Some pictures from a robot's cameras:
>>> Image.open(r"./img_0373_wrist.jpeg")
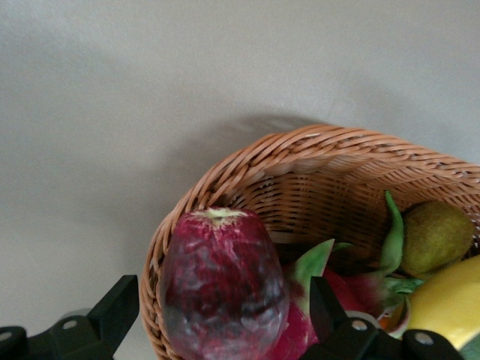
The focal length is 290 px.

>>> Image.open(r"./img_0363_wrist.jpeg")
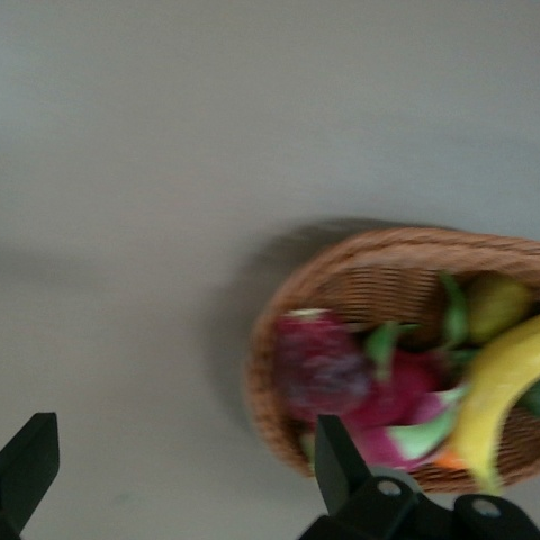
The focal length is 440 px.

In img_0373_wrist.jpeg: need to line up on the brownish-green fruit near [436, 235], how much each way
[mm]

168 mm to the right, 13 mm up.

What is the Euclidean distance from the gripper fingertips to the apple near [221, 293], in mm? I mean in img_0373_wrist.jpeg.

About 30 mm.

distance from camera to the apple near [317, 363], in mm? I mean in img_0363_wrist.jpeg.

About 331 mm.

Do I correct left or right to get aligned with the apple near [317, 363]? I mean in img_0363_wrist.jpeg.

Right.

